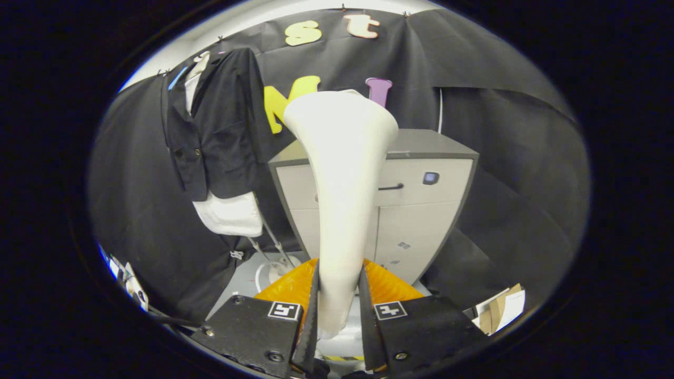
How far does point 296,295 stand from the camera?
8.3cm

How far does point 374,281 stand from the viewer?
0.102m

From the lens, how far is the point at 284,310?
5.9cm

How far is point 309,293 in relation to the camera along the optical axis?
86 mm

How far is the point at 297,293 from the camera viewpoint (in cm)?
8.4

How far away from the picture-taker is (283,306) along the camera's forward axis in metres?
0.062

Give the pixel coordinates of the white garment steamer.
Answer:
(342,174)

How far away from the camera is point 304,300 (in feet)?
0.256
